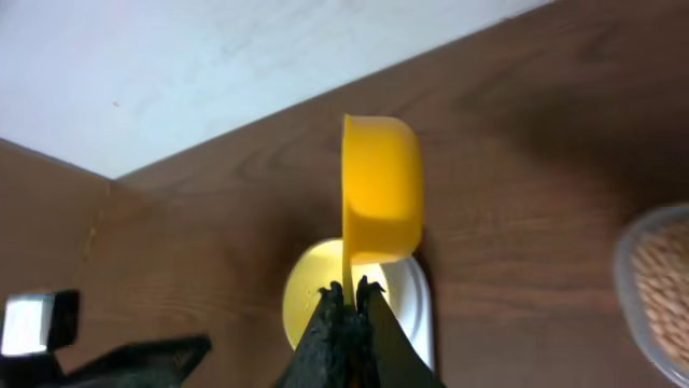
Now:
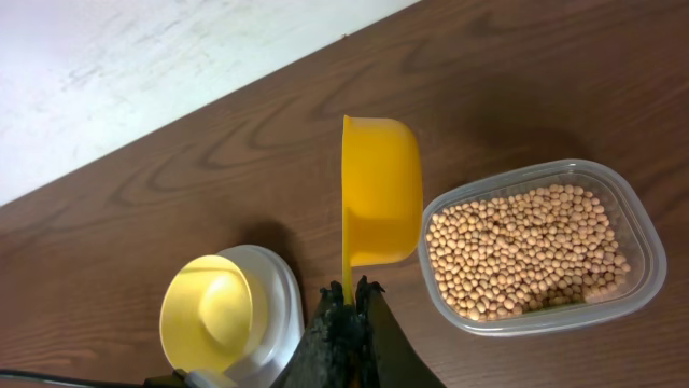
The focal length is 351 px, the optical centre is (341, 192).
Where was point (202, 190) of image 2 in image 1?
[326, 173]
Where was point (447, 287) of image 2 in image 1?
[667, 331]
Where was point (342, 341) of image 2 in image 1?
on the gripper
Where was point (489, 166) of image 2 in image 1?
out of view
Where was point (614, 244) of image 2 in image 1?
out of view
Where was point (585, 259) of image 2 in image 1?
out of view
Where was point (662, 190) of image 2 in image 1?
out of view
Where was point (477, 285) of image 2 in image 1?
out of view
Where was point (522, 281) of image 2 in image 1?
out of view
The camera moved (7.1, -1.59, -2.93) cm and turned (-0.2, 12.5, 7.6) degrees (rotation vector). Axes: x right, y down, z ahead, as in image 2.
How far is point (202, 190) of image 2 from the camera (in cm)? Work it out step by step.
Match in image 1: (326, 173)
Lens distortion: small
With the camera's turn undone = (326, 173) rotated by (0.2, -12.5, -7.6) degrees = (245, 179)
Shift in x = 245 − 202 = 43 px
Pixels from centre = 245 − 341 = -96 px
Depth = (focal length × move right − pixels from centre × move ahead) / shift = (351 × 7.1 − (-96) × (-2.93)) / 43 = (2492.1 − 281.28) / 43 = 2210.82 / 43 = 51.4 cm
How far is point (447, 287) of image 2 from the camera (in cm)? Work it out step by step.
Match in image 1: (667, 331)
Lens distortion: small
With the camera's turn undone = (667, 331) rotated by (0.2, -12.5, -7.6) degrees = (559, 275)
Shift in x = 559 − 447 = 112 px
Pixels from centre = 559 − 341 = 218 px
Depth = (focal length × move right − pixels from centre × move ahead) / shift = (351 × 7.1 − 218 × (-2.93)) / 112 = (2492.1 − (-638.74)) / 112 = 3130.84 / 112 = 28.0 cm
